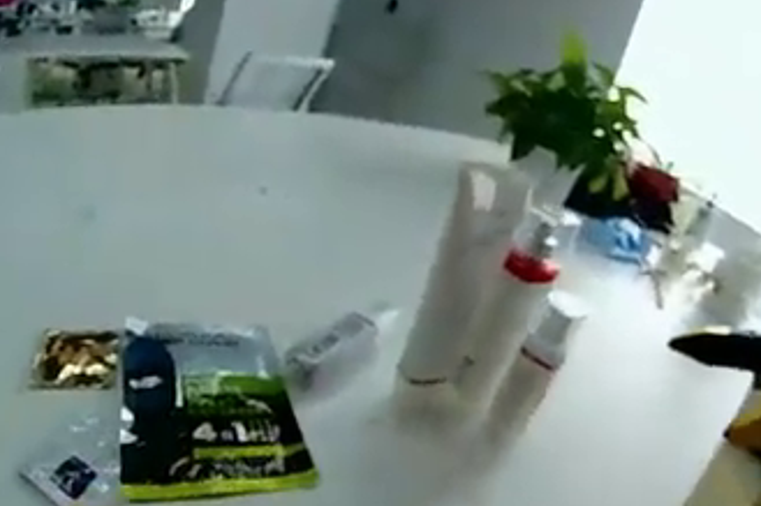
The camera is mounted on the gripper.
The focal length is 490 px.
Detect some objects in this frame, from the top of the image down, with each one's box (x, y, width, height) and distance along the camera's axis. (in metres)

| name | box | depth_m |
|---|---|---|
| green potted plant | [486, 32, 159, 171] | 0.884 |
| white chair | [217, 51, 118, 60] | 1.129 |
| white and red bottle | [456, 210, 104, 194] | 0.326 |
| small white bottle | [486, 293, 102, 137] | 0.313 |
| small white bottle | [282, 303, 116, 90] | 0.344 |
| green and black packet | [120, 321, 199, 180] | 0.298 |
| gold foil packet | [32, 330, 91, 58] | 0.292 |

